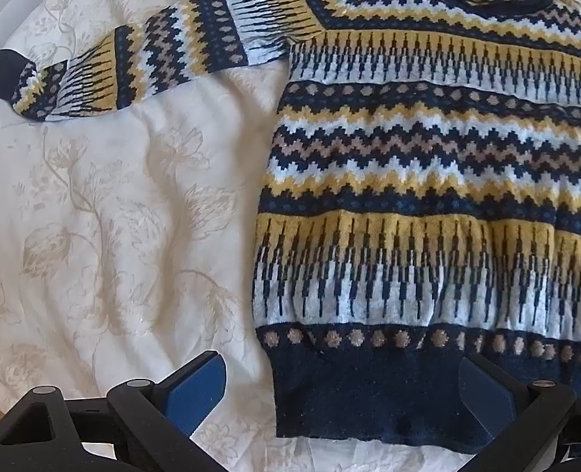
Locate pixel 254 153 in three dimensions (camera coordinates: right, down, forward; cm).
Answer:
(-3.2, -7.2, 37.9)

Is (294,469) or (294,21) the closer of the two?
(294,469)

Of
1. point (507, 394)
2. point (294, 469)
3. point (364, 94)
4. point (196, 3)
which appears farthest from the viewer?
point (196, 3)

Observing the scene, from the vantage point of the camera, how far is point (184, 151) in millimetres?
391

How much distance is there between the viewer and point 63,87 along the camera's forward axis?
436mm

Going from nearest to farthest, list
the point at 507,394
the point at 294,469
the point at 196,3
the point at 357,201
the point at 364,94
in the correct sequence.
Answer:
the point at 507,394 < the point at 294,469 < the point at 357,201 < the point at 364,94 < the point at 196,3

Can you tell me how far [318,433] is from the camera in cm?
27.1

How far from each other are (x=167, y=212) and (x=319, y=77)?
184 millimetres

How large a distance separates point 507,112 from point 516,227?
0.119 metres

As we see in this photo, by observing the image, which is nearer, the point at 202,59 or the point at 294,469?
the point at 294,469

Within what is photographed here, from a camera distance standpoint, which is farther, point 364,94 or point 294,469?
point 364,94

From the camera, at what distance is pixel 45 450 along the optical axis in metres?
0.065

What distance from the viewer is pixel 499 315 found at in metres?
0.274

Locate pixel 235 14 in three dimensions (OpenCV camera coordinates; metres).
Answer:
(-0.067, -0.245, 0.435)

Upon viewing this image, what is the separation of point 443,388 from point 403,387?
28mm

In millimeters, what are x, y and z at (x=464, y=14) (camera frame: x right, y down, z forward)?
(182, -246, 402)

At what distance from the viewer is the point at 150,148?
15.83 inches

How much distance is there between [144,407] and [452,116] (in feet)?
1.109

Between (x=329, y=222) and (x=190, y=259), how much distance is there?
0.369 ft

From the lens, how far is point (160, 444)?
72 mm

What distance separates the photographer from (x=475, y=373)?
0.376 ft

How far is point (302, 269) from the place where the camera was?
1.015 feet

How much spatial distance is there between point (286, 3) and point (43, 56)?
0.329 metres
